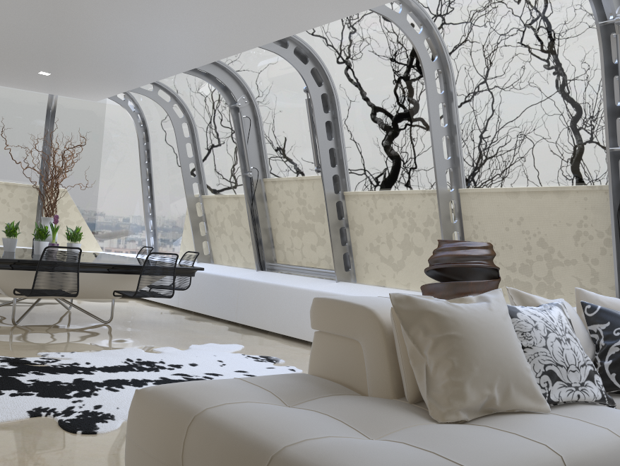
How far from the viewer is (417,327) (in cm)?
256

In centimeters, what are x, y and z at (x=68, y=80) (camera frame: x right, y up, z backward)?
(-299, 188, -767)

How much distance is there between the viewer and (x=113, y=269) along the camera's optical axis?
641 cm

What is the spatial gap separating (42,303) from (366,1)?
6.56 m

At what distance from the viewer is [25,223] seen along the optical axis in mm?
9977

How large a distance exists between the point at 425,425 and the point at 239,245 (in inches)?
265

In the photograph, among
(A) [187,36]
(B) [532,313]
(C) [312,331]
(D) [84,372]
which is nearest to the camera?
(B) [532,313]

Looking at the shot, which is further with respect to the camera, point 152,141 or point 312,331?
point 152,141

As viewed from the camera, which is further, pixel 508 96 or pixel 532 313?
pixel 508 96

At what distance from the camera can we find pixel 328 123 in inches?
274

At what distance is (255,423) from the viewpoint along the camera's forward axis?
2076mm

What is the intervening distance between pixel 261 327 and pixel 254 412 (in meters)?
5.43

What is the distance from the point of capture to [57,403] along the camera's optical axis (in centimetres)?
380

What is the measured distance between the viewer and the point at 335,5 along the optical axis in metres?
4.68

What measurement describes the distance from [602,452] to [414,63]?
4.34 metres

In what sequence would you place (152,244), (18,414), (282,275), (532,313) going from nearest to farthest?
1. (532,313)
2. (18,414)
3. (282,275)
4. (152,244)

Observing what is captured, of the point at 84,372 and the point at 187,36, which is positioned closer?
the point at 84,372

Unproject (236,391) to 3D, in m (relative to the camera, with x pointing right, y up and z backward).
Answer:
(-0.29, -0.62, -2.47)

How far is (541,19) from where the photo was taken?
15.9 ft

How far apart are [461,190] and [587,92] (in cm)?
139

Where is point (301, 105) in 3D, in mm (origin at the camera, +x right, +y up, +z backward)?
(-95, 1490, -7294)

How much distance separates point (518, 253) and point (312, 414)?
371 cm

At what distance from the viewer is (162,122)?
32.3 feet
